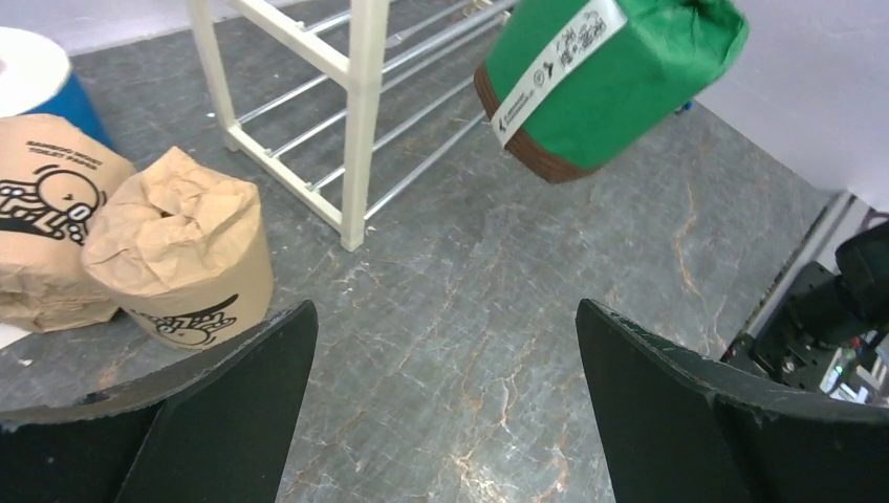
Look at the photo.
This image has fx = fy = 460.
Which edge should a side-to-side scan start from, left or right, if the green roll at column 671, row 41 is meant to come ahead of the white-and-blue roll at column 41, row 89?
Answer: Right
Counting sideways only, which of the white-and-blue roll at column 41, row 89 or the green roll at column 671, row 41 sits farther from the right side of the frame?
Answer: The white-and-blue roll
